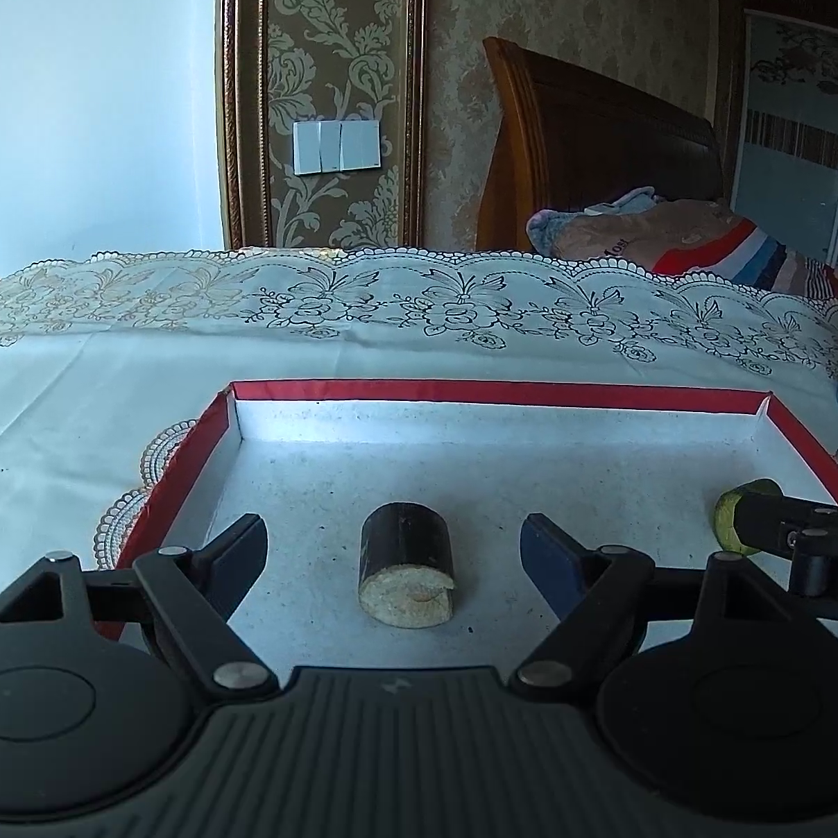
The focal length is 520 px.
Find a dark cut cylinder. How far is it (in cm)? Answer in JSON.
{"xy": [406, 567], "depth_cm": 15.9}
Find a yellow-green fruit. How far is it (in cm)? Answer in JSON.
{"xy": [725, 507], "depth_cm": 19.6}
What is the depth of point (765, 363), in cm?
37.4
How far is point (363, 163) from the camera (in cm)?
85.0
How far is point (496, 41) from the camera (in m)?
0.946
